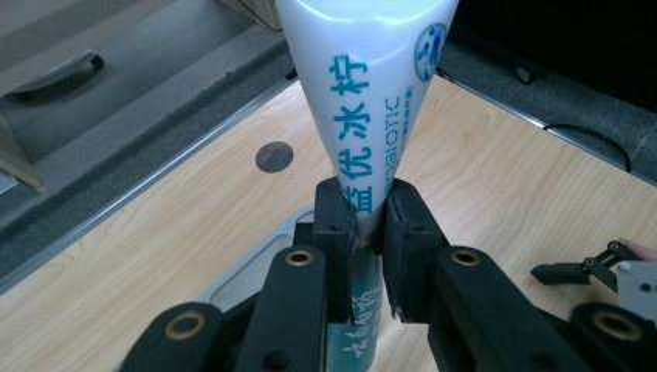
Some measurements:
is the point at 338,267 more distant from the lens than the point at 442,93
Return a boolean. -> False
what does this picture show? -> it shows a black gripper pinching a toothpaste-style tube over a light wood tabletop.
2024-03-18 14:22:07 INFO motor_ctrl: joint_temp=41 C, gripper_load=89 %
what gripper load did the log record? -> 89 %
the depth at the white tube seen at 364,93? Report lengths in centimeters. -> Roughly 6.8 cm
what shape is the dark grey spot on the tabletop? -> it's round, like a flat disc.
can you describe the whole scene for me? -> a black gripper is squeezing a white and teal tube with chinese writing on it, above a light wood table. there's a pale tray partly hidden behind the gripper and another small black gripper at the right edge. past the table you can see a dark grey floor and a black cable.
